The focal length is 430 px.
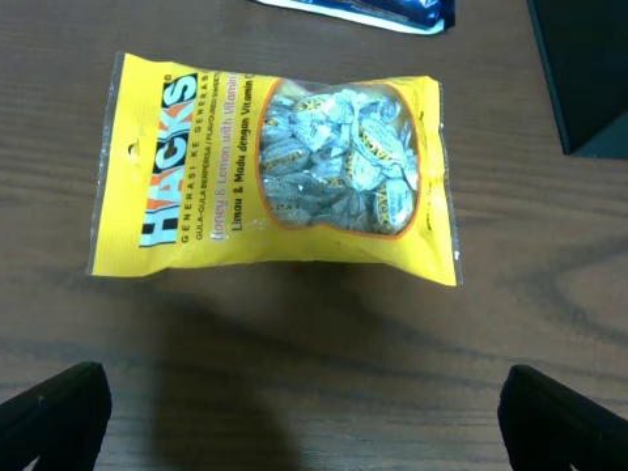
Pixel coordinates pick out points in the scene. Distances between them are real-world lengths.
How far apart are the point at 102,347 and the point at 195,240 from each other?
2.54 inches

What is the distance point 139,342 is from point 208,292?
3.7 centimetres

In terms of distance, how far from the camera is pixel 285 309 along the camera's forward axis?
200mm

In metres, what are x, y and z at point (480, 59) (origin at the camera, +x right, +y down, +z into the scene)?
(0.105, -0.111, 0.269)

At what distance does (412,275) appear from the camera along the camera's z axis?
0.213 meters

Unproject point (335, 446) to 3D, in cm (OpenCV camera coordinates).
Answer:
(0.9, 9.1, 18.2)

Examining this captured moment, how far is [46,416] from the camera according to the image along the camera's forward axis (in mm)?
72

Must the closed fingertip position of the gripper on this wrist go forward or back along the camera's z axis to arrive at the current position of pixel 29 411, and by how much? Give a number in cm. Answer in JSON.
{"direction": "back", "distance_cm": 2.6}

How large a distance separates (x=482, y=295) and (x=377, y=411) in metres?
0.078

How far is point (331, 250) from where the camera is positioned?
188 millimetres

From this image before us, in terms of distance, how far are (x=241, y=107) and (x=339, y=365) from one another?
12.6cm

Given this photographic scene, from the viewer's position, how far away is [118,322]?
18.9 centimetres

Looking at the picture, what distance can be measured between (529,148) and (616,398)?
13.7 cm

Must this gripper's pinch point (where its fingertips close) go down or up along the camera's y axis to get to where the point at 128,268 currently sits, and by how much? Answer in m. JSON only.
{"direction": "up", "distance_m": 0.019}

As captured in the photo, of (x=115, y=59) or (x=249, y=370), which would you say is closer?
(x=249, y=370)

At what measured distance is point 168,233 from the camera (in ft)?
0.602

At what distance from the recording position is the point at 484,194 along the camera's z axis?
23.4 cm

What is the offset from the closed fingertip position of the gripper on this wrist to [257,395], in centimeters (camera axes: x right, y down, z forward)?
(-2.1, 3.6, 9.0)

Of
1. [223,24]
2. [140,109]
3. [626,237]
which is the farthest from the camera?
[223,24]

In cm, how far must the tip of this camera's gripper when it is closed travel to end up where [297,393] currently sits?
9.9

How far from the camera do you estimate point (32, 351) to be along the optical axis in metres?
0.180

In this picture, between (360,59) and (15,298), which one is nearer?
(15,298)

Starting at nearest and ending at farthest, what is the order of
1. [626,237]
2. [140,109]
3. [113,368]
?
1. [113,368]
2. [140,109]
3. [626,237]

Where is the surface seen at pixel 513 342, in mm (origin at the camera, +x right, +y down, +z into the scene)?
(96, 52, 207)

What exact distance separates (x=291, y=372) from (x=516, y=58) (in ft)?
0.781

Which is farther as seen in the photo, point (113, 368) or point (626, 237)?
point (626, 237)

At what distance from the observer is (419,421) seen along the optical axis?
0.621 ft
